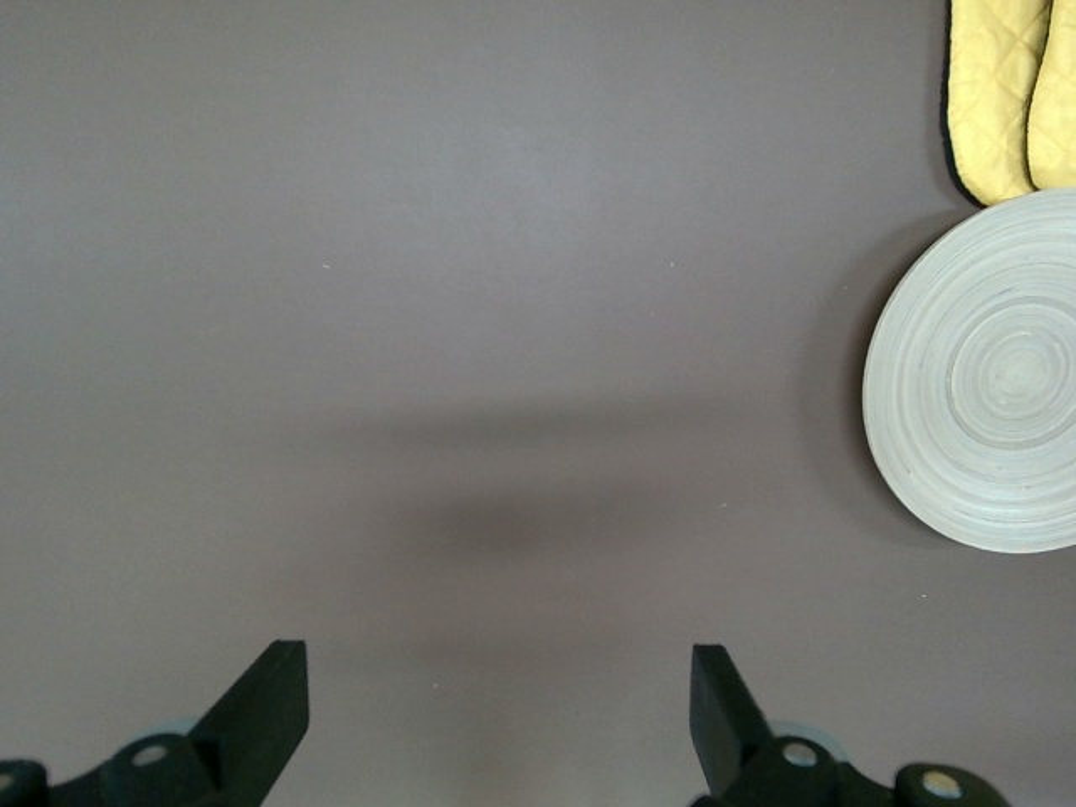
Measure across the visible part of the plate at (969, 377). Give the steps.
Actual size ≈ 27.0 cm
Edges: (970, 219), (970, 543)
Size in the image = 543 - 219 = 324 px
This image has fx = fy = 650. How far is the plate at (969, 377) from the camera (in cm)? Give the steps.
Distance = focal length * actual size / size in the image = 650 * 27.0 / 324 = 54.2 cm
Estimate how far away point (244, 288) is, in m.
0.527
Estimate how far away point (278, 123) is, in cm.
50.3
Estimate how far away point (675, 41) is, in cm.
49.7
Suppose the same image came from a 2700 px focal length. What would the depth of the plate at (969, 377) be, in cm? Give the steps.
Distance = focal length * actual size / size in the image = 2700 * 27.0 / 324 = 225.0 cm
